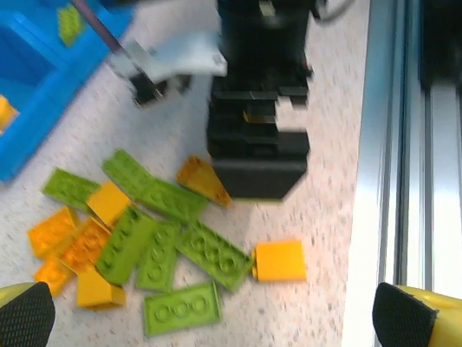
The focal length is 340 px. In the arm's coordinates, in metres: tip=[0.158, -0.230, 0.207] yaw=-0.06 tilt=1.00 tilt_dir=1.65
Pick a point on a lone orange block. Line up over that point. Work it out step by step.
Lone orange block: at (280, 260)
Spot straight below the gripper: (268, 344)
Error right in the image ≈ 0.015 m
Error up in the image ≈ 0.061 m
Image right, in the arm's axes = (cos(yaw), sin(yaw)) = (cos(-0.06), sin(-0.06)) = (0.998, -0.060)
Image up, in the arm's axes = (-sin(yaw), cos(yaw)) = (0.060, 0.998)
Move = error right * image right + error up * image up = 0.015 * (0.998, -0.060) + 0.061 * (0.060, 0.998) = (0.019, 0.060) m
Target = tip + move = (0.158, -0.230) + (0.019, 0.060) = (0.177, -0.170) m
Length of the move = sqrt(0.019^2 + 0.060^2) = 0.063 m
Lined up before moving (within 0.02 m)? 0.063 >= 0.02, so no
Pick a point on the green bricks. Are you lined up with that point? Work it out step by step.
Green bricks: at (180, 307)
Spot straight below the gripper: (268, 344)
Error right in the image ≈ -0.071 m
Error up in the image ≈ 0.028 m
Image right, in the arm's axes = (cos(yaw), sin(yaw)) = (cos(-0.06), sin(-0.06)) = (0.998, -0.060)
Image up, in the arm's axes = (-sin(yaw), cos(yaw)) = (0.060, 0.998)
Move = error right * image right + error up * image up = -0.071 * (0.998, -0.060) + 0.028 * (0.060, 0.998) = (-0.069, 0.032) m
Target = tip + move = (0.158, -0.230) + (-0.069, 0.032) = (0.089, -0.198) m
Length of the move = sqrt((-0.069)^2 + 0.032^2) = 0.076 m
Lined up (within 0.02 m)? 0.076 >= 0.02, so no
